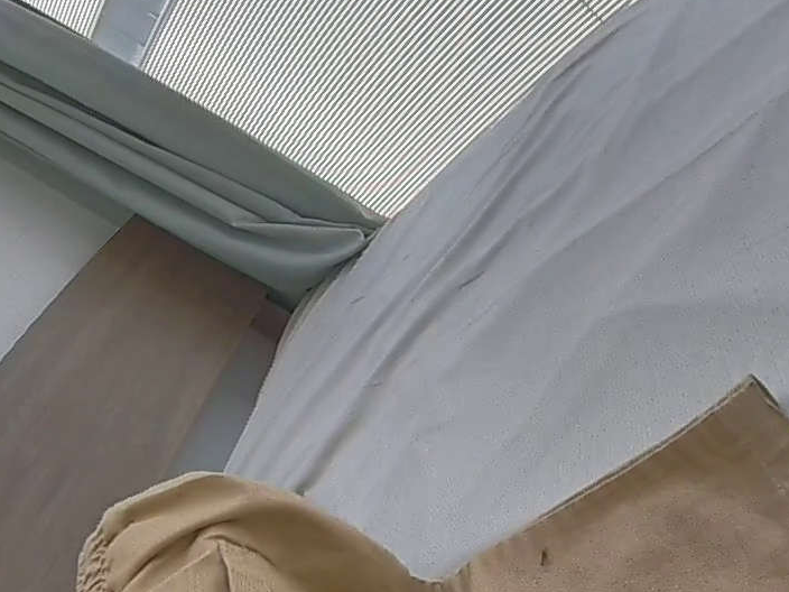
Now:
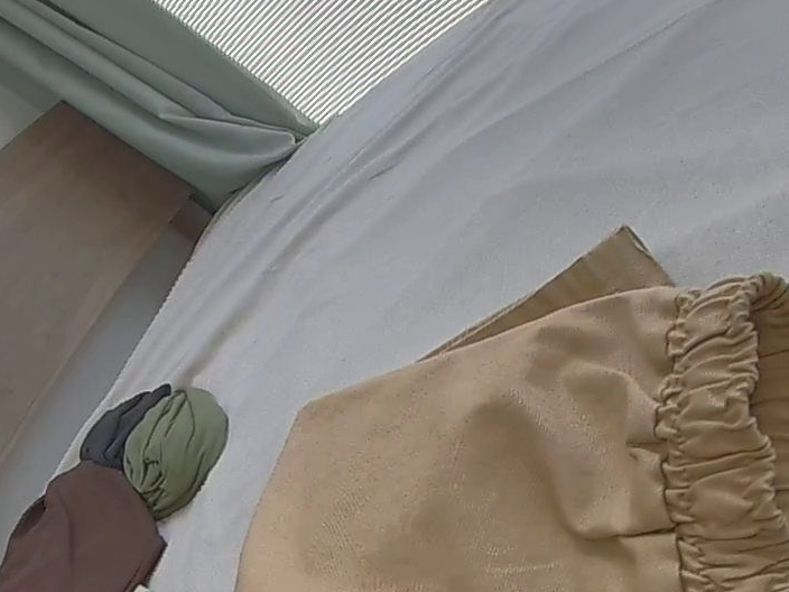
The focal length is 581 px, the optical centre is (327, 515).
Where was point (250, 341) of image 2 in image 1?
[362, 459]
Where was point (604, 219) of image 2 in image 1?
[722, 358]
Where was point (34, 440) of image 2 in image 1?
hidden
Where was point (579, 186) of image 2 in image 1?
[690, 314]
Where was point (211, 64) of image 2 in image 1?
[276, 169]
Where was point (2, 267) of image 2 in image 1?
[97, 381]
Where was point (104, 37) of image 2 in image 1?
[172, 152]
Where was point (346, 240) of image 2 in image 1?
[448, 356]
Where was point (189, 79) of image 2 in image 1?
[257, 185]
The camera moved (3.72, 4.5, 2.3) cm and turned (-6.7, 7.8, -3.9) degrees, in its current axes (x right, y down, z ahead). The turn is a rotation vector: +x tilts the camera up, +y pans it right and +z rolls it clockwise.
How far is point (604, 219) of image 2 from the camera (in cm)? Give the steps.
In image 1: (722, 358)
Lens distortion: too large to triangulate
Depth by eye ≈ 25.4 cm
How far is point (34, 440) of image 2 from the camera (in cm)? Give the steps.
In image 1: hidden, so can't triangulate
Depth by eye ≈ 96.3 cm
